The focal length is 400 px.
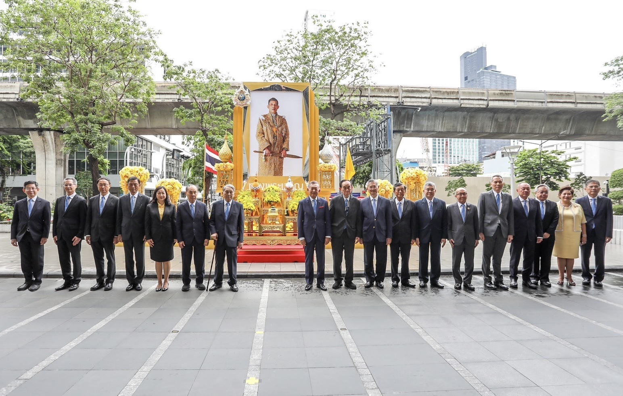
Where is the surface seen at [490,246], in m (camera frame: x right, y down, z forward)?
(3.14, 0.85, 6.96)

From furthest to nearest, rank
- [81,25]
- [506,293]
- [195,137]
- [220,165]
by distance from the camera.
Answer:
[195,137] > [81,25] > [220,165] > [506,293]

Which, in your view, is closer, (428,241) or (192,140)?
(428,241)

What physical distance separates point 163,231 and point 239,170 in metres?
5.98

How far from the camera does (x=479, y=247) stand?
13.1 metres

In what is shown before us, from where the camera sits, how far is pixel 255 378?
3.46 meters

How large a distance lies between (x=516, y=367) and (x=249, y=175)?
32.6ft

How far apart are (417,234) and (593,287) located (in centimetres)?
327

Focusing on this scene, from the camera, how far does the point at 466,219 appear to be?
6926 millimetres

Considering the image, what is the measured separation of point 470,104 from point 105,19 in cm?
1816

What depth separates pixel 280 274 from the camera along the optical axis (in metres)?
8.11

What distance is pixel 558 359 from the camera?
12.5ft

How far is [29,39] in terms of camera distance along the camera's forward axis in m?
14.4

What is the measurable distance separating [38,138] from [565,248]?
27.4 metres

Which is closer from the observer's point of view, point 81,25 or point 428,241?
point 428,241

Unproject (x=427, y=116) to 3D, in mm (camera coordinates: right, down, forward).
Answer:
(6740, -4719, 23016)

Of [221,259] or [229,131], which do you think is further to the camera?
[229,131]

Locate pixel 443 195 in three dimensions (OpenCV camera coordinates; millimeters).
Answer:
(11859, -182, 35781)

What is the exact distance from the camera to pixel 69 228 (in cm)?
691

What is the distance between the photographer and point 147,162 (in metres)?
53.6

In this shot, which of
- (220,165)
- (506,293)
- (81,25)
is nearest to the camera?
(506,293)

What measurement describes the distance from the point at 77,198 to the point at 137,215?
124 centimetres

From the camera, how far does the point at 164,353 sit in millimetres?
3994
